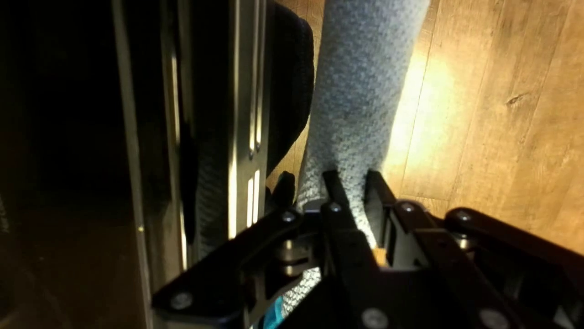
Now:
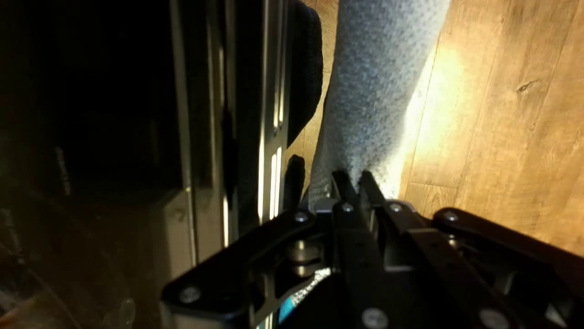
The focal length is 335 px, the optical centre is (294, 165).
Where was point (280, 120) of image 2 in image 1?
[257, 142]
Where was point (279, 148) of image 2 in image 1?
[257, 172]
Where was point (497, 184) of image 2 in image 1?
[488, 197]
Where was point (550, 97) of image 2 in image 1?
[539, 109]
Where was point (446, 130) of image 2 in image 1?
[437, 142]
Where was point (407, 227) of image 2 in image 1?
on the gripper
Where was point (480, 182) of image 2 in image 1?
[471, 194]
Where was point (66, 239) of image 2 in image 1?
[7, 280]
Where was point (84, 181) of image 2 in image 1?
[23, 217]
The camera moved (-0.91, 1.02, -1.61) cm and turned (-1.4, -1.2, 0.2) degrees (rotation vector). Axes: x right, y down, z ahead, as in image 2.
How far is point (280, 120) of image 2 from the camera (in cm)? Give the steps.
In image 1: (257, 142)
Lens distortion: small
With the camera's turn undone = (257, 142) rotated by (1.4, 1.2, -0.2) degrees = (264, 134)
Parallax in x = 264 - 280 = -16 px
Pixels from centre = 264 - 294 = -30 px
Depth = (focal length * move right - pixels from centre * move ahead) / parallax = (335 * (-0.91) - (-30) * (-1.61)) / (-16) = (-304.85 - 48.3) / (-16) = -353.15 / (-16) = 22.1 cm
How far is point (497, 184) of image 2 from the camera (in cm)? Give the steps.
In image 1: (488, 197)
Lens distortion: small
With the camera's turn undone = (488, 197) rotated by (1.4, 1.2, -0.2) degrees = (497, 188)
Parallax in y = 188 - 184 = 4 px, too small to triangulate
Depth ~ 102.3 cm
